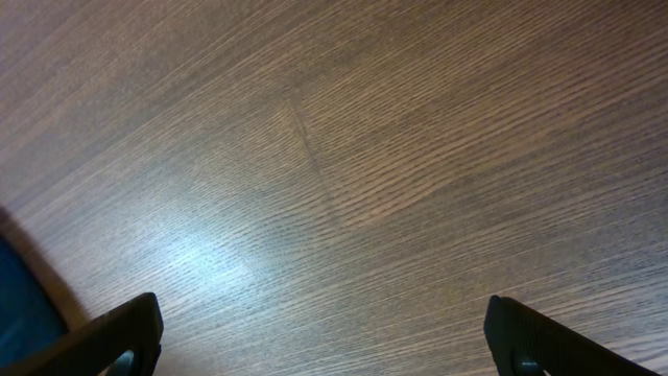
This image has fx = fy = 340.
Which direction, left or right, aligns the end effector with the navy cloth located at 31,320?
Left.
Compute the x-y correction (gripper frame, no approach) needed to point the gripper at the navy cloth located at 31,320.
10.1 inches to the left, 6.0 inches down.
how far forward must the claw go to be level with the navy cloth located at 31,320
5.5 inches.
